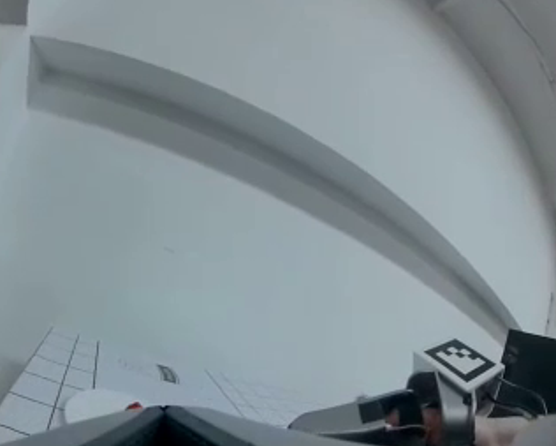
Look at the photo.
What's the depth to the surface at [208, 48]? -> 27.2 in
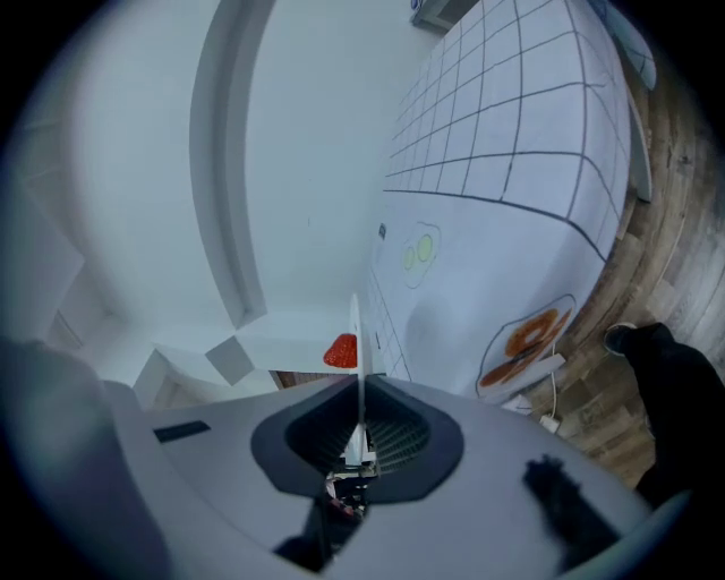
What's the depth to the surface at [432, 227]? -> 9.7 in
